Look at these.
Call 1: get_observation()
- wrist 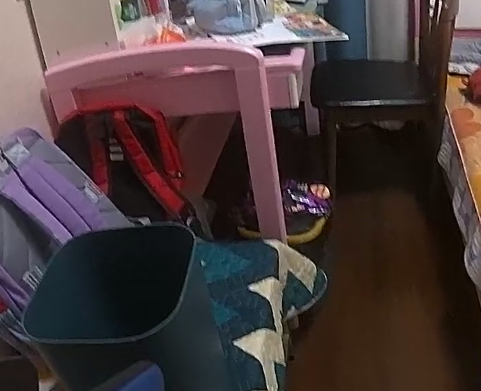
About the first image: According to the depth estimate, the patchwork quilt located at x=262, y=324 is 920 mm from the camera.
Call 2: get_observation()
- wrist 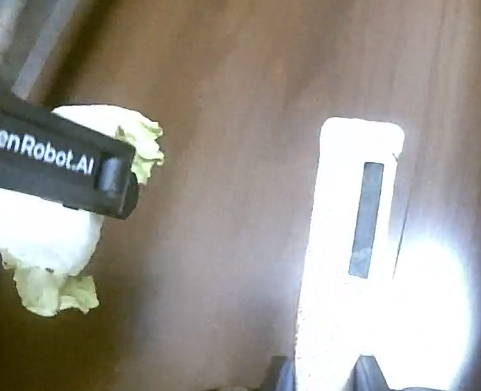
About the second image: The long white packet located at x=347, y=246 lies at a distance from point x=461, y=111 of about 406 mm.
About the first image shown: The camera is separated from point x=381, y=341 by 1284 mm.
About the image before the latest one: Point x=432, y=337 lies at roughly 1261 mm from the camera.
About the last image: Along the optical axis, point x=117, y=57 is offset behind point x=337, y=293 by 434 mm.
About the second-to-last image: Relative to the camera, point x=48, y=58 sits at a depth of 1095 mm.
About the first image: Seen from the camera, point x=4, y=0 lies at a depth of 956 mm.
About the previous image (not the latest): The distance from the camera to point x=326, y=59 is 2073 mm.
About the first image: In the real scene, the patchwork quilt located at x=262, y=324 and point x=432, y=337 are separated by 591 mm, point to point.
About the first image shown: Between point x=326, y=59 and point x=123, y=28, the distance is 1161 mm.
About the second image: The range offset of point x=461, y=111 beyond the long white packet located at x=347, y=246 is 343 mm.
